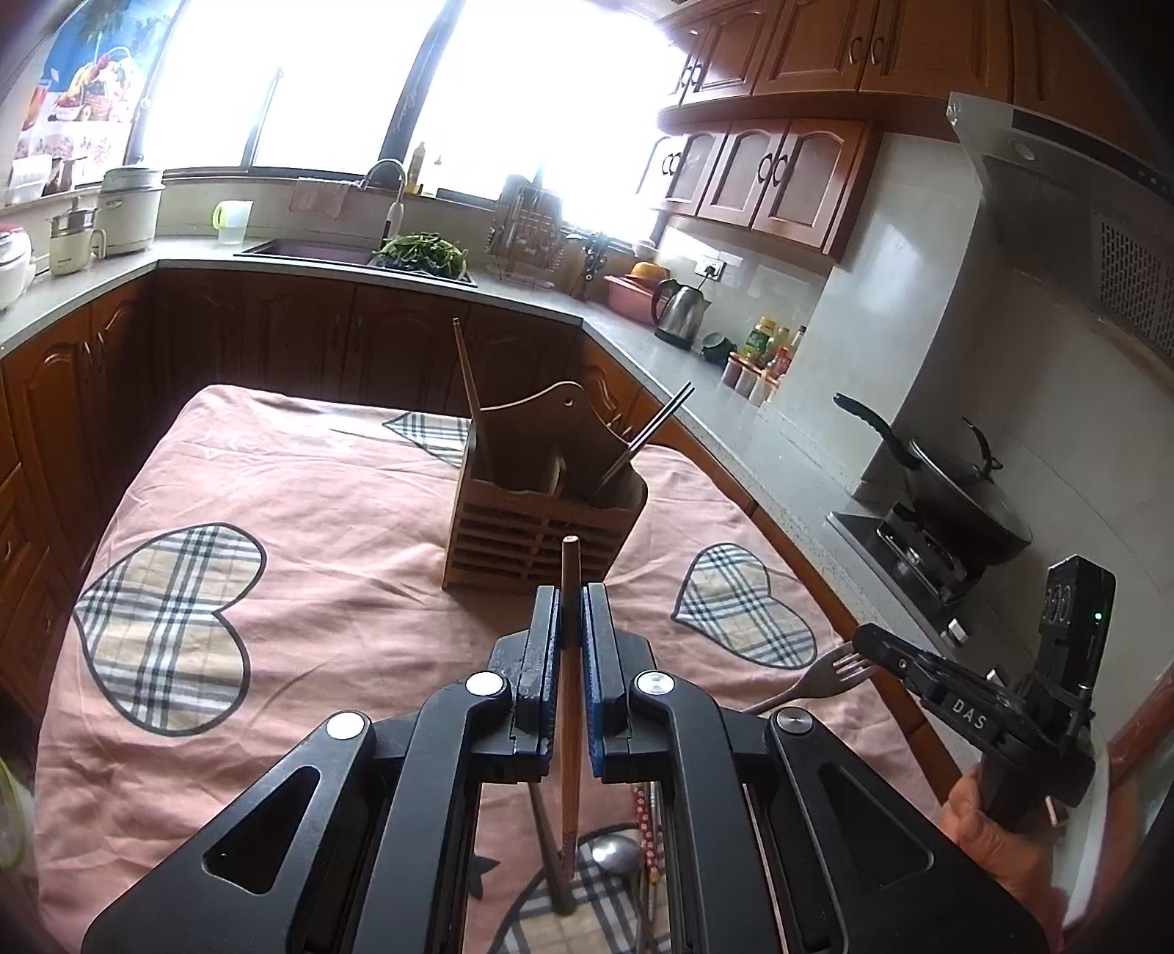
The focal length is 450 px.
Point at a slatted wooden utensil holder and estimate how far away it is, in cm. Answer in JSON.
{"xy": [507, 531], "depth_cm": 35.9}
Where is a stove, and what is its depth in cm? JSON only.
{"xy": [915, 564], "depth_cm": 61.2}
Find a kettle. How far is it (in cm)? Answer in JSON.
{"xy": [679, 323], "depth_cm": 151.6}
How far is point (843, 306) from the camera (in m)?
0.867
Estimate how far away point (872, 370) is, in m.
0.798
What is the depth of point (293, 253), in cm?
126.7
